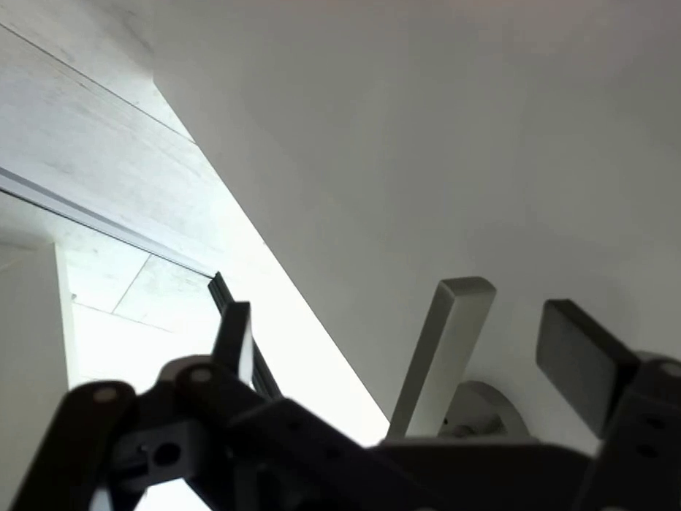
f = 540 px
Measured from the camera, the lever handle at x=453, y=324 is 22 cm away.
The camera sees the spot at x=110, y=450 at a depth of 9 cm.
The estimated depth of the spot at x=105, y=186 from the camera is 114 cm.
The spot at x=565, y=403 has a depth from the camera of 26 cm.
